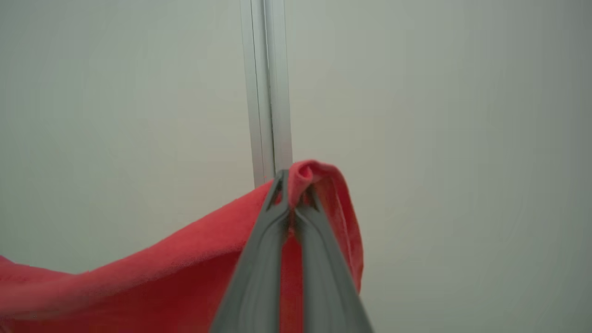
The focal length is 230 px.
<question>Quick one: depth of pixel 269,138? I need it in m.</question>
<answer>Its depth is about 0.392m.</answer>
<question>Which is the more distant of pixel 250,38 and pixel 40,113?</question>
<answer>Pixel 40,113 sits farther back.</answer>
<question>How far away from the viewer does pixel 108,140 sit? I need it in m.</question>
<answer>0.437m.</answer>
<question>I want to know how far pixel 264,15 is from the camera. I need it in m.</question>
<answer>It's 0.393m away.</answer>
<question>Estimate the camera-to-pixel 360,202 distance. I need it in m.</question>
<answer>Roughly 0.369m from the viewpoint.</answer>
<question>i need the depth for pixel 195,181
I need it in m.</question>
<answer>The camera is 0.412m from pixel 195,181.</answer>
